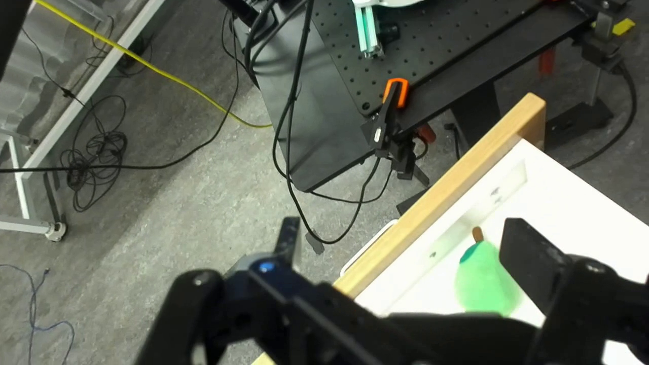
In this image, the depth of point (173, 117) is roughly 190 centimeters.
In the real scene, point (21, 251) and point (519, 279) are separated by 291 centimeters, point to point.
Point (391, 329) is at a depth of 8 centimeters.
